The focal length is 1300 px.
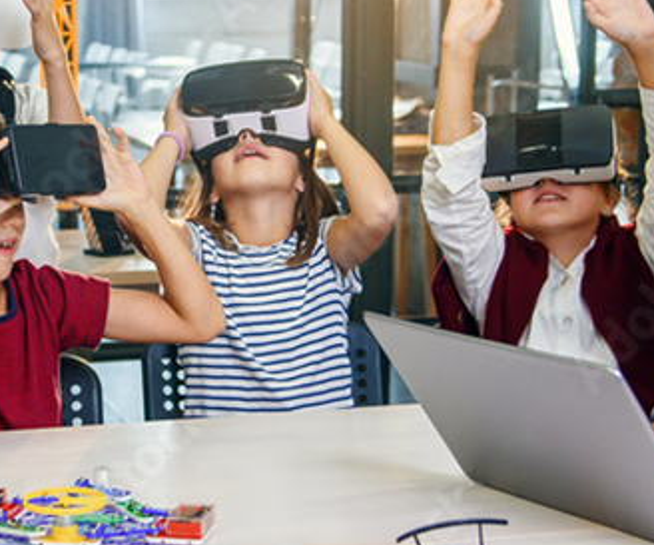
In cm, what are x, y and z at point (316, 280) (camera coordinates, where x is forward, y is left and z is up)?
(229, 2, -1)

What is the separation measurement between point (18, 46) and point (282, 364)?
39.1 inches

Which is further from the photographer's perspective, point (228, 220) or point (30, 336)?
point (228, 220)

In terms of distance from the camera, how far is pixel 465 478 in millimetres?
1517

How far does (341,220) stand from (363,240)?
7cm

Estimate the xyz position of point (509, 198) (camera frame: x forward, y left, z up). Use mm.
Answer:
(2173, -307, 124)

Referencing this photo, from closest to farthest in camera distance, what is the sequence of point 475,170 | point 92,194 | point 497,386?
point 497,386, point 92,194, point 475,170

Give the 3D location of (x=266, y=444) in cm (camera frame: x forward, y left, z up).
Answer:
(166, 8, -22)

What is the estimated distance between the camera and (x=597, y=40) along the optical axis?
364cm

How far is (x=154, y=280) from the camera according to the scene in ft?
10.2

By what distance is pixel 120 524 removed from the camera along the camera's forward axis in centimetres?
133

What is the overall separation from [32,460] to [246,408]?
67 cm

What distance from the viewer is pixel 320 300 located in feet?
7.48

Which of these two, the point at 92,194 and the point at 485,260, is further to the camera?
the point at 485,260

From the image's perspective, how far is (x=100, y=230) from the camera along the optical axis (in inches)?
132

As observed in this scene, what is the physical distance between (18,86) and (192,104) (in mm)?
770

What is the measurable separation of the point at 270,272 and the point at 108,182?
1.56ft

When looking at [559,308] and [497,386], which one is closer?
[497,386]

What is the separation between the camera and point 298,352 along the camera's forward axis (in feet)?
7.27

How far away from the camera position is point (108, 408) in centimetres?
379

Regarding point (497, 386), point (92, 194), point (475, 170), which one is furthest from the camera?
point (475, 170)

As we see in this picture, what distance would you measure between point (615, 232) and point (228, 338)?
2.23ft

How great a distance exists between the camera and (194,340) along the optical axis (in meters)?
2.02
